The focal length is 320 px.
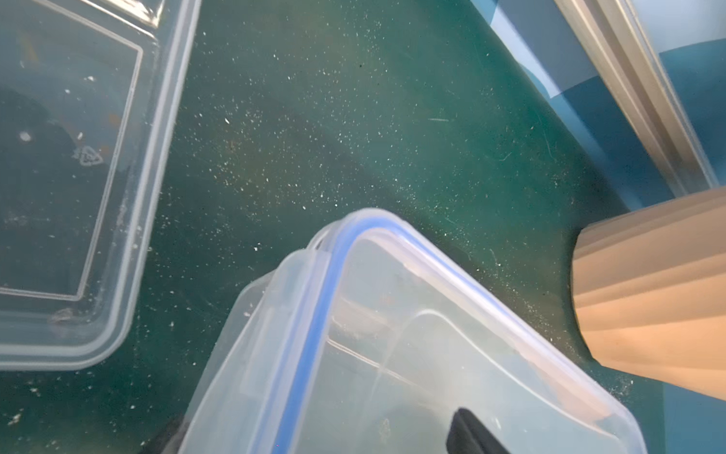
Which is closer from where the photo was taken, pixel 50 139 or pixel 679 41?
pixel 50 139

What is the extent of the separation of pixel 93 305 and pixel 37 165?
0.051 metres

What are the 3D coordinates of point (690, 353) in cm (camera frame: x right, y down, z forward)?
(26.1, 9.5, 29.8)

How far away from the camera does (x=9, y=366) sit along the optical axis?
0.091m

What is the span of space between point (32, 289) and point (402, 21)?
0.836 feet

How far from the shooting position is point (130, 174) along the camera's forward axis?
12.0cm

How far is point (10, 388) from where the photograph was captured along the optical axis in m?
0.090

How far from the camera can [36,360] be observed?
9.5 cm

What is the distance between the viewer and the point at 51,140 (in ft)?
0.345

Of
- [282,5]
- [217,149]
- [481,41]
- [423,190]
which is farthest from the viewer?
[481,41]

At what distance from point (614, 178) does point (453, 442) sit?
46.8cm

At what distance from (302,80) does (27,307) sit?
154 millimetres

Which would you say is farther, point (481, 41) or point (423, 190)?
point (481, 41)

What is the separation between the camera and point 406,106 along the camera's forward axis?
0.233 metres

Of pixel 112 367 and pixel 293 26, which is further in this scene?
pixel 293 26

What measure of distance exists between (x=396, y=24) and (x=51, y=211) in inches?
8.96

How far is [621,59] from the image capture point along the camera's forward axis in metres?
0.301

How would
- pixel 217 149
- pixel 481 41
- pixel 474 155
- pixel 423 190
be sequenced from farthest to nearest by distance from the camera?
1. pixel 481 41
2. pixel 474 155
3. pixel 423 190
4. pixel 217 149

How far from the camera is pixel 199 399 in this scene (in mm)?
127

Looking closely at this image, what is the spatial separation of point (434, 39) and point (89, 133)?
0.241m

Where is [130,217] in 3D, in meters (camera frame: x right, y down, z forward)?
(-0.093, -0.003, 0.118)

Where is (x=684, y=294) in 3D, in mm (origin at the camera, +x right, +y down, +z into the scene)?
(254, 51, 297)

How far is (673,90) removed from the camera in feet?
1.049
